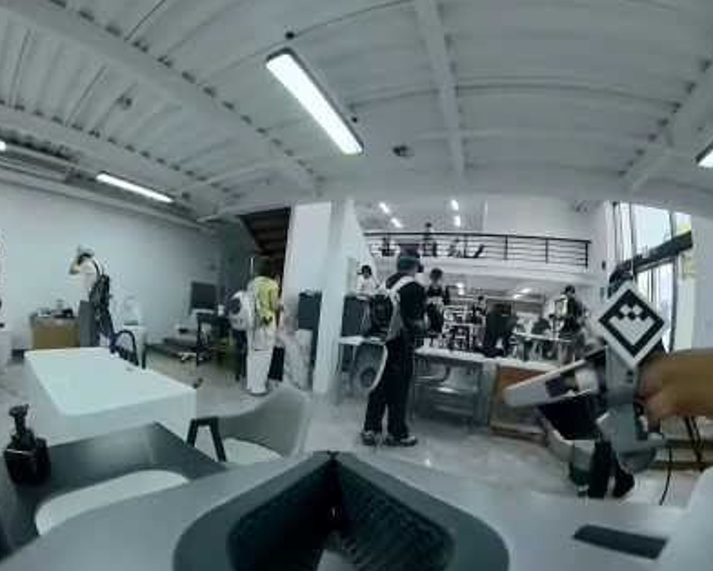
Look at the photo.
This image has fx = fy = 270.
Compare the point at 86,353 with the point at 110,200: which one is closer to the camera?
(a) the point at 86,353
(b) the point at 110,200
a

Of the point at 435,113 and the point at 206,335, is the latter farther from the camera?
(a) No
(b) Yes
b

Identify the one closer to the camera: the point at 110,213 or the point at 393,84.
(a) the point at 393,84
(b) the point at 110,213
a

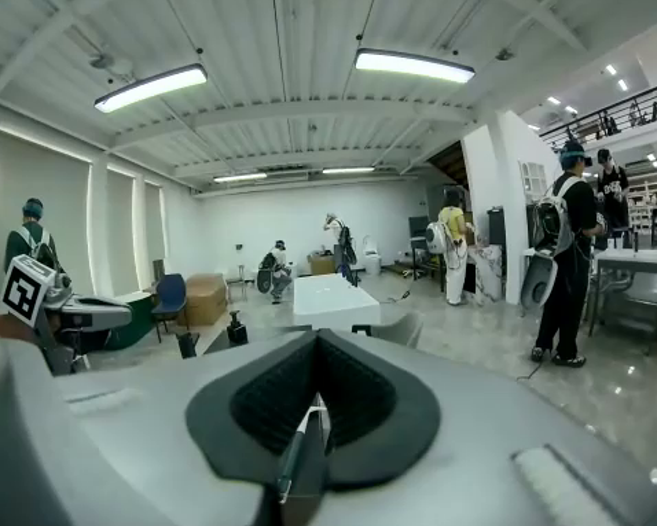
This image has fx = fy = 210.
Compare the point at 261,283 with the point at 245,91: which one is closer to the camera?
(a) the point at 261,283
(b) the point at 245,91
b

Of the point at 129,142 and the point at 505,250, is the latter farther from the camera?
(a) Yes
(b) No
a

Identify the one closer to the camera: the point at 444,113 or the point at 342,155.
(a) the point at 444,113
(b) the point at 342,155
a

